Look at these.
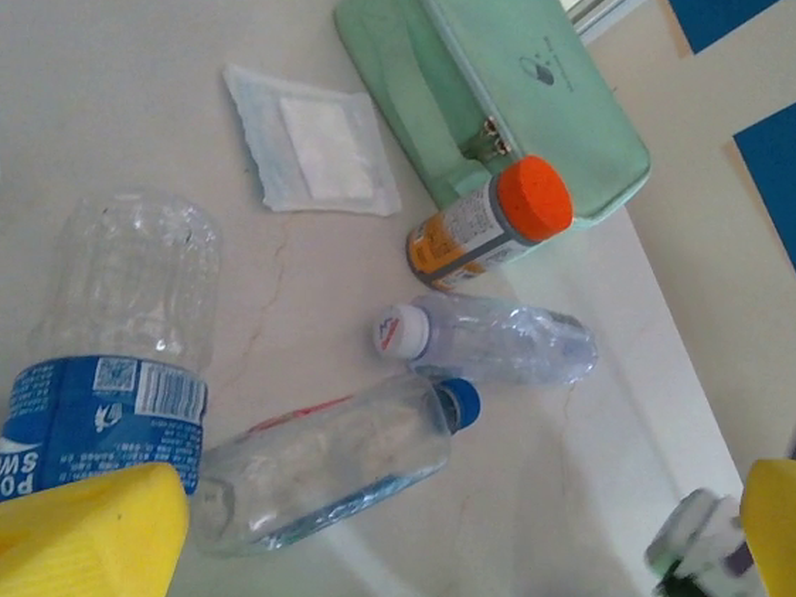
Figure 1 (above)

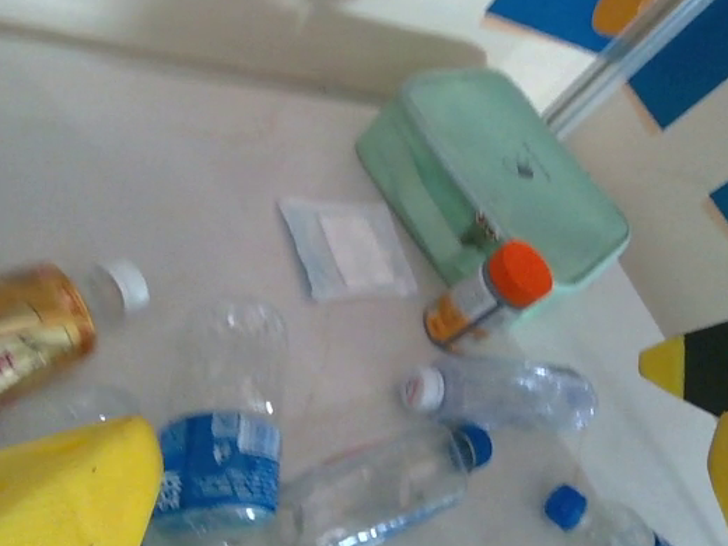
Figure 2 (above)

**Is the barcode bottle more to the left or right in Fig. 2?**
left

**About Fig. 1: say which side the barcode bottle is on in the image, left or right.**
left

